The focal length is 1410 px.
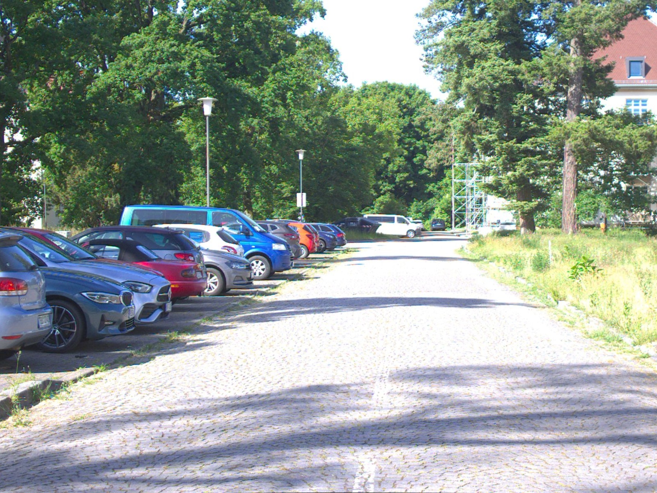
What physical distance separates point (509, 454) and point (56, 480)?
295cm

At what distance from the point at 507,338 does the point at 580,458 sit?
9116 mm

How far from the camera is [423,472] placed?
8556mm

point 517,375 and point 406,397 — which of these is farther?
point 517,375

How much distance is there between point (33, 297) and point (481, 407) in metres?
5.23

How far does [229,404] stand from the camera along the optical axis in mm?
12095

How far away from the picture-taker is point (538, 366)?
49.3 ft

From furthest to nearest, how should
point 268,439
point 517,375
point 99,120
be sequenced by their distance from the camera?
1. point 99,120
2. point 517,375
3. point 268,439

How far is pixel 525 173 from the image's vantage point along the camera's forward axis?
7672 centimetres

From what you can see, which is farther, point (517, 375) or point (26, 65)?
point (26, 65)

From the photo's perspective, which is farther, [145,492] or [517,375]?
[517,375]

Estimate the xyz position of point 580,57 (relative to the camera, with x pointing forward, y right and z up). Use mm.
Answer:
(74447, 13360, 9958)

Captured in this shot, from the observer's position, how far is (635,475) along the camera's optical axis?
28.5 feet

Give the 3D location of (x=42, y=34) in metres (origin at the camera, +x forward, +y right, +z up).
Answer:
(76.58, -15.56, 11.45)

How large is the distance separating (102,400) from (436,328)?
7754 mm

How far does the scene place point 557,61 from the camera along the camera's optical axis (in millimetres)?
73725

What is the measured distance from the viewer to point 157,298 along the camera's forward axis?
19528mm

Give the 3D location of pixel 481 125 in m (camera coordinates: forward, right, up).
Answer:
(78.94, 8.58, 6.76)

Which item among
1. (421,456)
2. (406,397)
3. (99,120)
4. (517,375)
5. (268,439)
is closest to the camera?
(421,456)

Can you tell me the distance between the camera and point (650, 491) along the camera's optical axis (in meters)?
8.18

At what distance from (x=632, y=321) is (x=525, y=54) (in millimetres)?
60817

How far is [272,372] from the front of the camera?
14478mm

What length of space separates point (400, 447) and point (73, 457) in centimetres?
221
